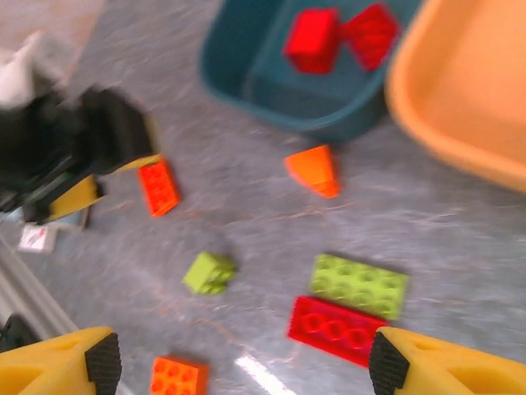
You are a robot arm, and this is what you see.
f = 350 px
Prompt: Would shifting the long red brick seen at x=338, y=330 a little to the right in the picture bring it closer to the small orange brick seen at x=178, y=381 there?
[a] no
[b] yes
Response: a

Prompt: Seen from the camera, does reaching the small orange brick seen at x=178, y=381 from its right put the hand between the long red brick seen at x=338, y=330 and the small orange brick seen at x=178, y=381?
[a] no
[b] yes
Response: b

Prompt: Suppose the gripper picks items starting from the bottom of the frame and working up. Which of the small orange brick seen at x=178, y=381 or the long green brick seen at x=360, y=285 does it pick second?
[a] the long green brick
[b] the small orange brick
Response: a

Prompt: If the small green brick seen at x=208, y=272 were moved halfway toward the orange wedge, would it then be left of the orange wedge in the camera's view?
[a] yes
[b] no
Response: a

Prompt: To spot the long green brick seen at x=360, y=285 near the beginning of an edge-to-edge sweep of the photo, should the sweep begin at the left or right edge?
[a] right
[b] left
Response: a

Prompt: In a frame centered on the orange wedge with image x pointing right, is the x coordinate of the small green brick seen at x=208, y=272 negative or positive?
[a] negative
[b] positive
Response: a

